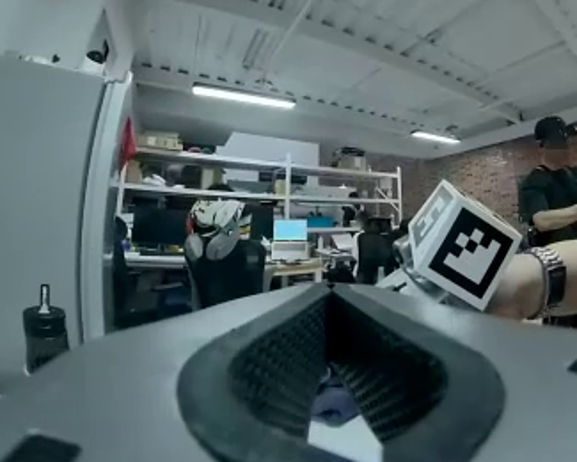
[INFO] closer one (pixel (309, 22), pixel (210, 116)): Pixel (309, 22)
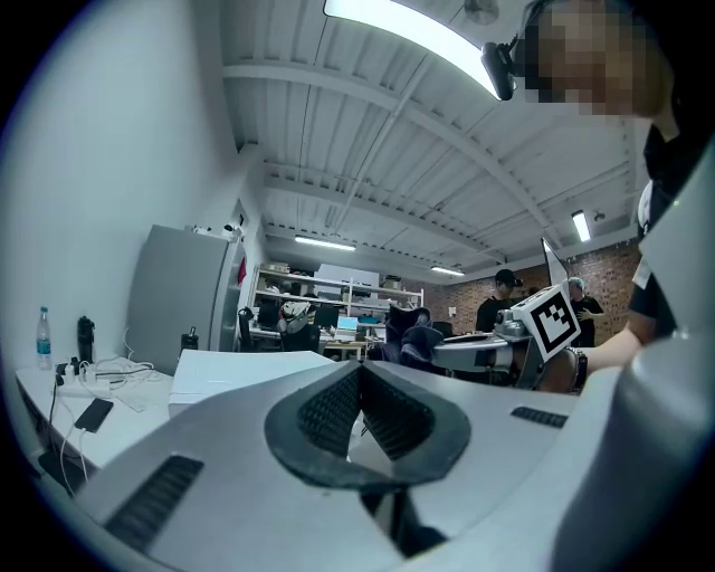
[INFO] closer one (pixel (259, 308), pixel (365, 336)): Pixel (259, 308)
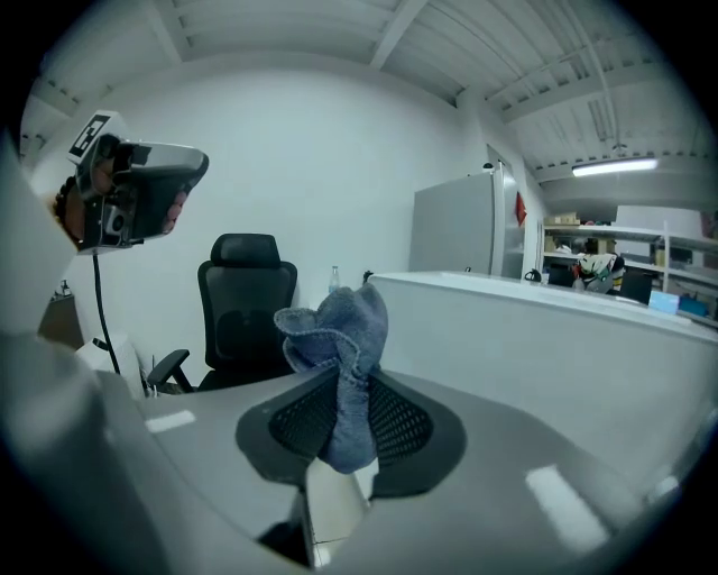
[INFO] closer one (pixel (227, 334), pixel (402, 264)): Pixel (227, 334)
